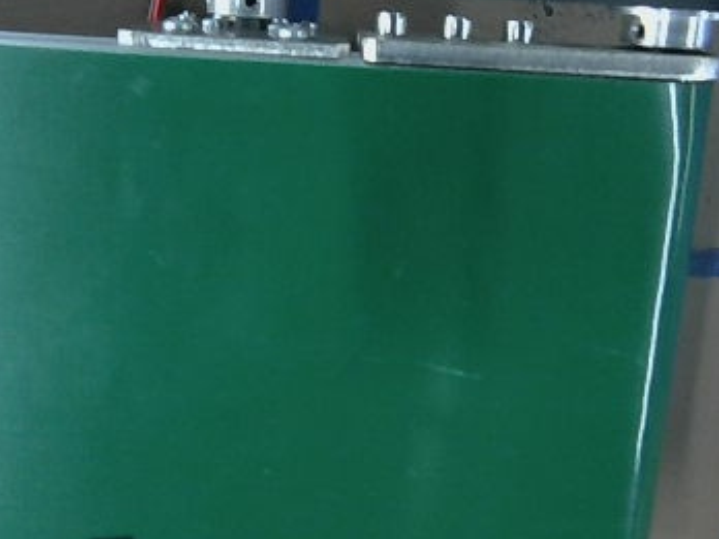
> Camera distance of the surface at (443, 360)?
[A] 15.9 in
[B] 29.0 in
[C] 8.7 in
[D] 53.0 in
C
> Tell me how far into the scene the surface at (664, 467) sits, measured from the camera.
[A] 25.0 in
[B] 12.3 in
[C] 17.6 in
B
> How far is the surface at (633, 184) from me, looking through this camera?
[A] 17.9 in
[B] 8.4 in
B
